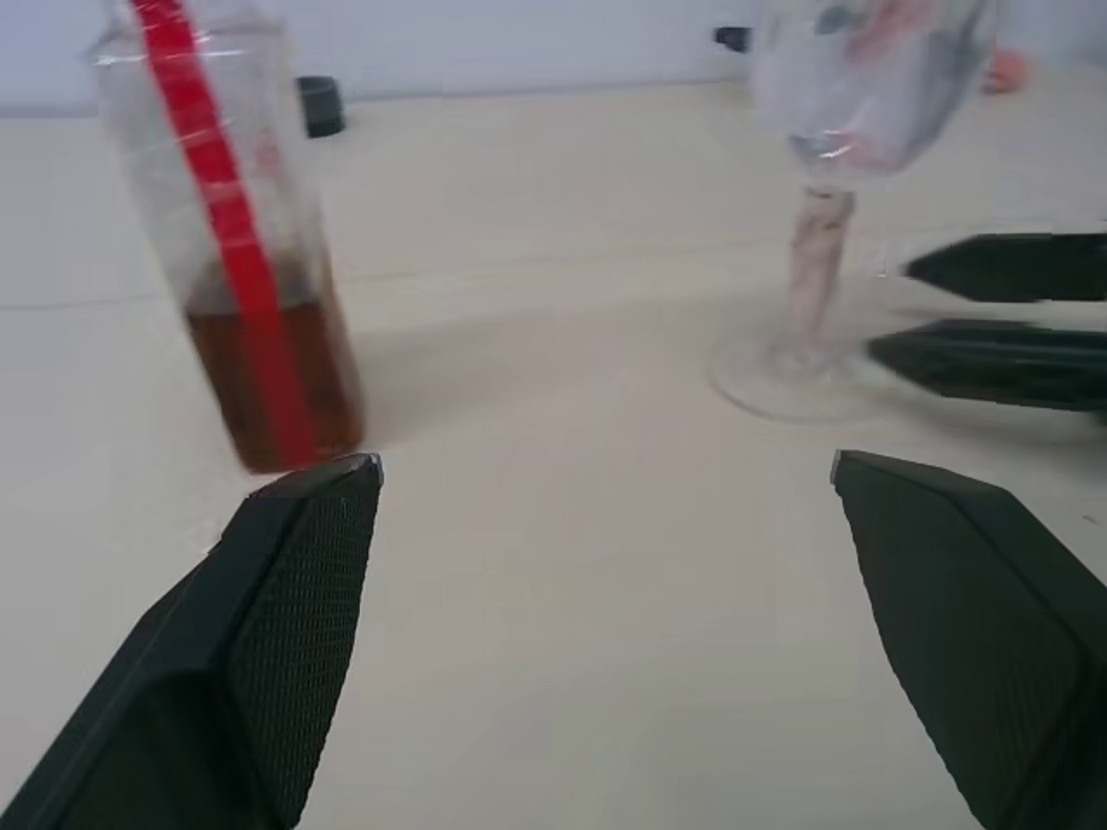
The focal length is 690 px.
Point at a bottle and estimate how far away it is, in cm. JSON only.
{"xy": [194, 76], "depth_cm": 16.7}
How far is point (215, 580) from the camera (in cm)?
6.4
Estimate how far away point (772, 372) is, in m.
0.29
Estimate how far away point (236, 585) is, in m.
0.06
